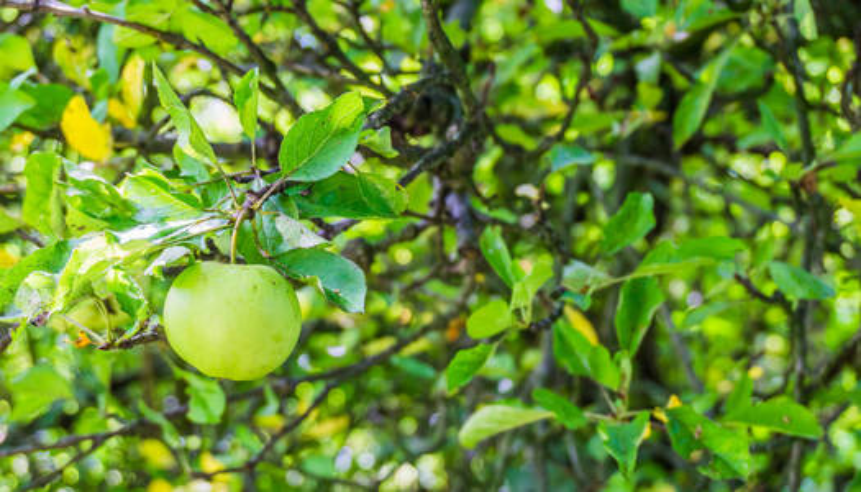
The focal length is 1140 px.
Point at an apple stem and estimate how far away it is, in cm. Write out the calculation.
Location: (236, 233)
Endpoints: (230, 261), (243, 207)
Span in pixels = √((243 - 230)² + (261 - 207)²) = 56 px
Actual span ≈ 2.6 cm
Depth = focal length × actual span / span in pixels = 1140 × 2.6 / 56 = 52.9 cm
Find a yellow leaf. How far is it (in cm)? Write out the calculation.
Location: (86, 132)
Endpoints: (69, 100), (105, 159)
Span in pixels = √((105 - 69)² + (159 - 100)²) = 69 px
Actual span ≈ 4.5 cm
Depth = focal length × actual span / span in pixels = 1140 × 4.5 / 69 = 74.3 cm
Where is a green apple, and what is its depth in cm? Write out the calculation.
Location: (232, 318)
Endpoints: (164, 307), (299, 330)
Span in pixels = √((299 - 164)² + (330 - 307)²) = 137 px
Actual span ≈ 6.2 cm
Depth = focal length × actual span / span in pixels = 1140 × 6.2 / 137 = 51.6 cm
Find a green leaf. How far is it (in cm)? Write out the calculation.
Location: (353, 197)
Endpoints: (294, 199), (405, 195)
Span in pixels = √((405 - 294)² + (199 - 195)²) = 111 px
Actual span ≈ 5.6 cm
Depth = focal length × actual span / span in pixels = 1140 × 5.6 / 111 = 57.5 cm
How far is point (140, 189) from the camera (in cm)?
52.4
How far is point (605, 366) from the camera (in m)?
0.727
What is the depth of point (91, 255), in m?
0.503
